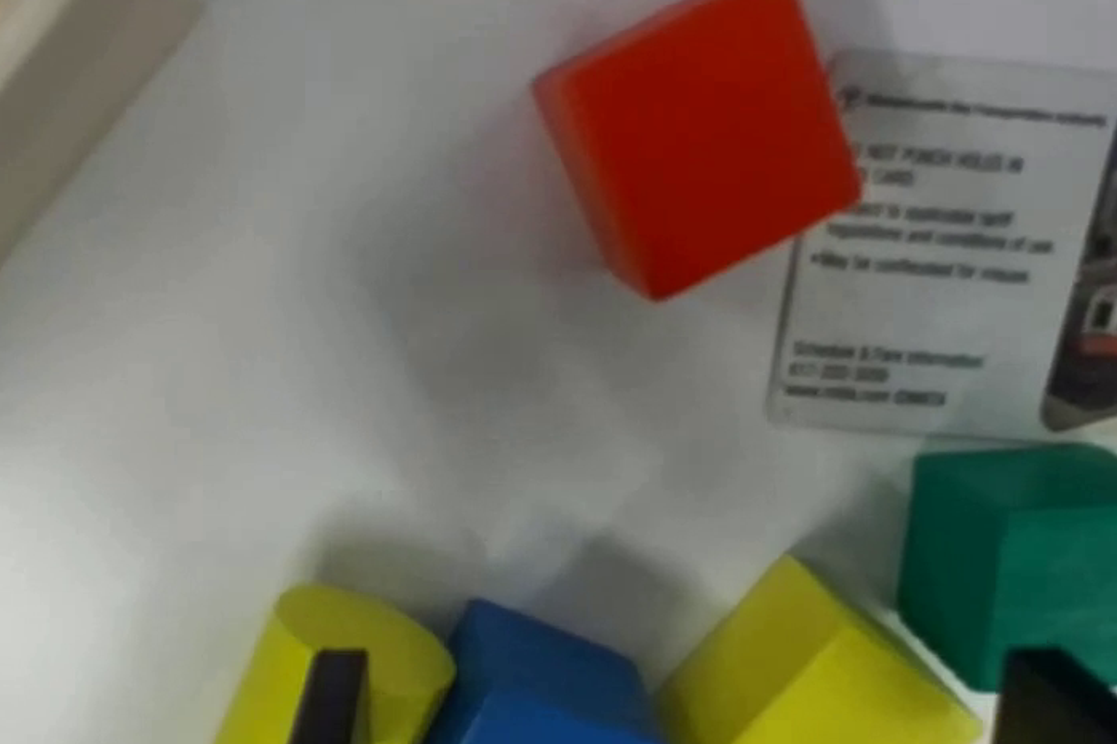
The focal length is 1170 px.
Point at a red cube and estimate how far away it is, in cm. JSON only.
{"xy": [715, 146], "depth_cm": 13.8}
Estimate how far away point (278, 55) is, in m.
0.158
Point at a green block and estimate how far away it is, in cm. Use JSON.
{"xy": [1098, 577], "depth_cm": 16.2}
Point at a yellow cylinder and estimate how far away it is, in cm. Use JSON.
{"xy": [259, 695], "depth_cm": 16.7}
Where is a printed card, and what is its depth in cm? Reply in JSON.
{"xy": [922, 257], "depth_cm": 17.3}
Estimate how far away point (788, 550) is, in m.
0.189
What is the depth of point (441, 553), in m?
0.186
